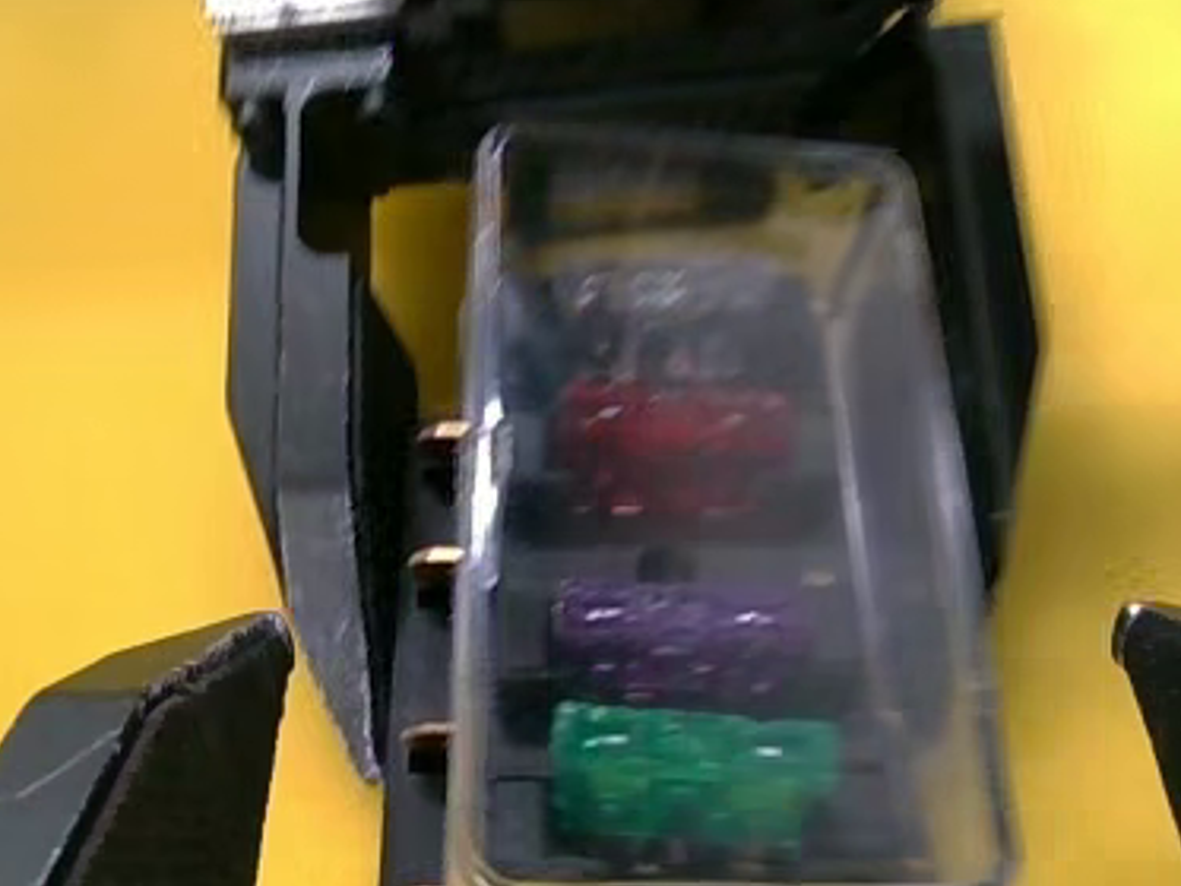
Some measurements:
Measured from the camera, the purple fuse is 0.101 m away.
A ruler laid along the purple fuse would read about 0.021 m.
